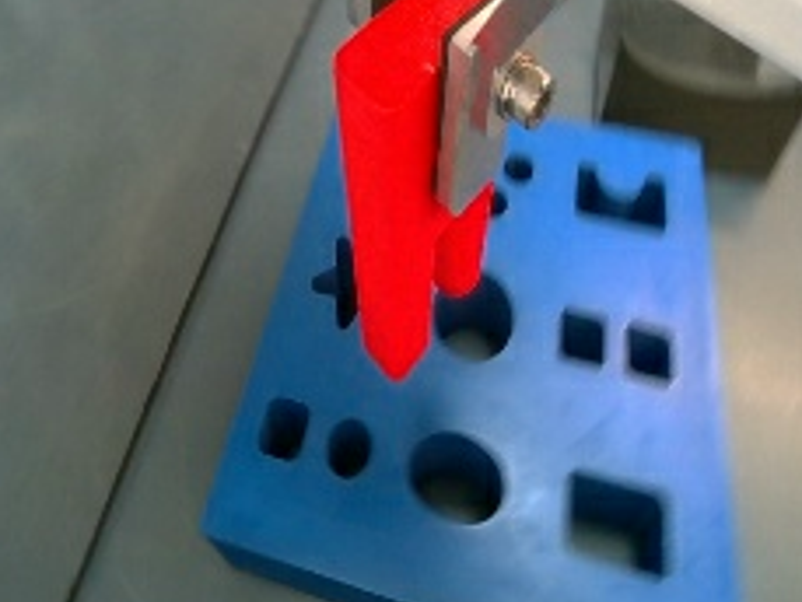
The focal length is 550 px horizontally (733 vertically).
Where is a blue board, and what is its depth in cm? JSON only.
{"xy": [548, 488], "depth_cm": 24.5}
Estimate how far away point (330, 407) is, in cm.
26.8
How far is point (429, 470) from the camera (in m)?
0.28
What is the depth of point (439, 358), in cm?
27.6
